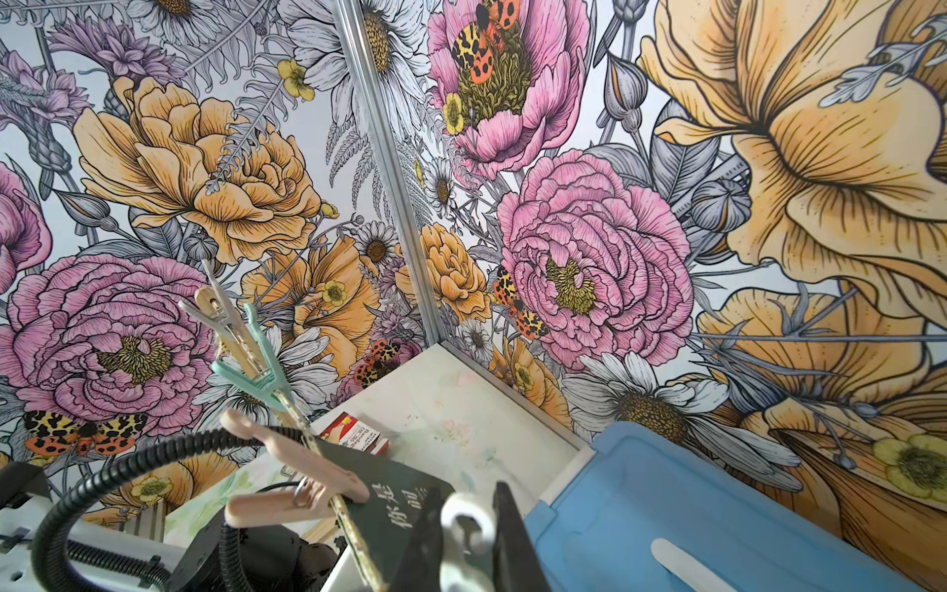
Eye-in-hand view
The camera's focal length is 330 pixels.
Please say distance from gripper finger tip until the blue-lidded box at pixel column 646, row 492. No need to be exact.
Answer: 379 mm
